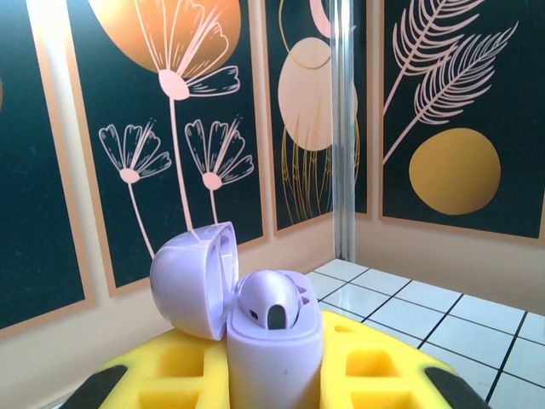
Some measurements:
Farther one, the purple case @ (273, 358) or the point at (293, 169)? the point at (293, 169)
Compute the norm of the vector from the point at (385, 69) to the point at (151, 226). around 60.0 cm
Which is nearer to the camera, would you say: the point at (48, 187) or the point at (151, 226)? the point at (48, 187)
